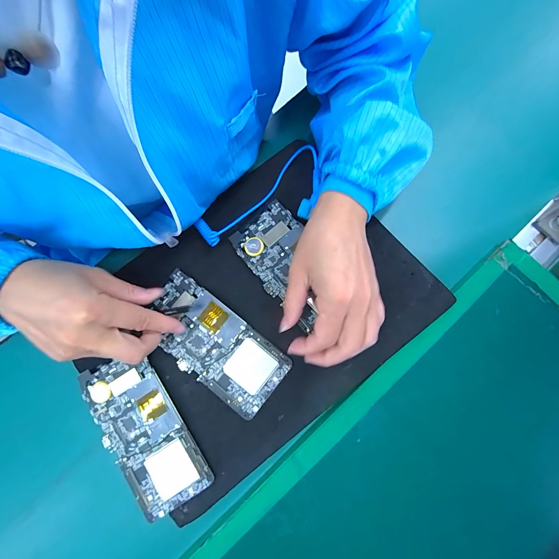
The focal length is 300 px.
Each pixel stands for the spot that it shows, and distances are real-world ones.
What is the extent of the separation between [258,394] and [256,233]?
165 mm

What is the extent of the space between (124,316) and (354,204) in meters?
0.213

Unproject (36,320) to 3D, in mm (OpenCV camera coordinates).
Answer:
(-187, 31, 229)

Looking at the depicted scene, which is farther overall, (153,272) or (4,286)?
(153,272)

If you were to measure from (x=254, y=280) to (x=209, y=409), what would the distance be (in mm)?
136

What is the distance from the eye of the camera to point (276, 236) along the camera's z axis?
31.5cm

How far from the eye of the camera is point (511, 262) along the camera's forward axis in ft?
0.992

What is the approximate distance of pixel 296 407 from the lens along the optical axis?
29.3 centimetres

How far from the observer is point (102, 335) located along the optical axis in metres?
0.236

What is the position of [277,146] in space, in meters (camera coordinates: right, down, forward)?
(-0.003, -0.169, 0.375)

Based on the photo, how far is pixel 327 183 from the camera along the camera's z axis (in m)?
0.258

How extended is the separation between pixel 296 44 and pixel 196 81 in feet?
0.343

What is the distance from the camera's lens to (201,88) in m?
0.215

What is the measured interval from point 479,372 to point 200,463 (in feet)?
1.122

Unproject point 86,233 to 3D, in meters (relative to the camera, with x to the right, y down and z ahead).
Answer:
(-0.170, -0.040, 0.260)

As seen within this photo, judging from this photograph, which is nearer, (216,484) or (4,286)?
(4,286)

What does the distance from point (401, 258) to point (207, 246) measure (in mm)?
209

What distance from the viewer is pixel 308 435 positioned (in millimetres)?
285

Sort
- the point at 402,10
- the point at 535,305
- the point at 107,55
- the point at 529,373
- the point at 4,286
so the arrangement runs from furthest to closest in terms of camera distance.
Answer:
the point at 529,373 > the point at 535,305 > the point at 402,10 > the point at 4,286 > the point at 107,55

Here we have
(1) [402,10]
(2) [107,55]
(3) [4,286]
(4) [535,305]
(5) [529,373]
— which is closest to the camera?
(2) [107,55]

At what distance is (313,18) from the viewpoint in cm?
22.8

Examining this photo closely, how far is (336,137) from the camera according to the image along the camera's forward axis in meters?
0.244
